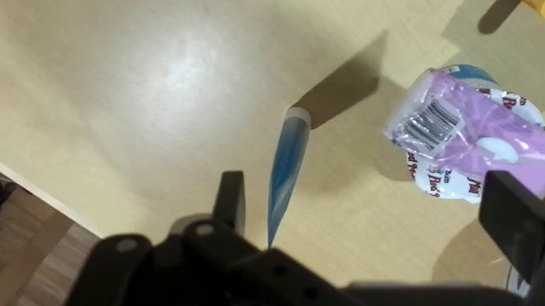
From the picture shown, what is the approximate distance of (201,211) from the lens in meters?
0.50

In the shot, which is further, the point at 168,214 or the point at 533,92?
the point at 168,214

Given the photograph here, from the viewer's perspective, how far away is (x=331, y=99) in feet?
1.32

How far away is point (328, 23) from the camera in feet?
1.20

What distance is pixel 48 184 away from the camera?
0.52 metres

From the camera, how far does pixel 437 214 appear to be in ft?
1.49

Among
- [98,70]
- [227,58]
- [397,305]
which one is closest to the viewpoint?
[397,305]

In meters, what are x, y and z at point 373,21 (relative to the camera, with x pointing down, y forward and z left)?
(-0.109, 0.359, -0.084)

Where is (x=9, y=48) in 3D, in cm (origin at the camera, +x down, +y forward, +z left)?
(-10.1, 43.2, 25.5)

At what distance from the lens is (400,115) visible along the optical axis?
0.971 feet

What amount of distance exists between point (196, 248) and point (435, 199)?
0.38 metres

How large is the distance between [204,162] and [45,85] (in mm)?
176

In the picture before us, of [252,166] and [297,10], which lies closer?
[297,10]

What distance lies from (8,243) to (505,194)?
7.254ft

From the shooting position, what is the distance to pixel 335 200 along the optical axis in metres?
0.46

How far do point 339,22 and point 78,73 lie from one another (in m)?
0.26

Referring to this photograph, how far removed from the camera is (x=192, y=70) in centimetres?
41.1

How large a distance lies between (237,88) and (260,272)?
0.33 m

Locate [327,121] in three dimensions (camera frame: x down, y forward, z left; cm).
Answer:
(-3.0, 41.6, -5.3)

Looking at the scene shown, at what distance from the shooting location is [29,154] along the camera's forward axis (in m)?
0.50

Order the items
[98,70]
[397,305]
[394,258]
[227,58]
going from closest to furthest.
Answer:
[397,305] < [227,58] < [98,70] < [394,258]

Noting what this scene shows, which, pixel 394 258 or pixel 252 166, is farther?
pixel 394 258

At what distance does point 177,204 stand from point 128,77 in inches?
6.14
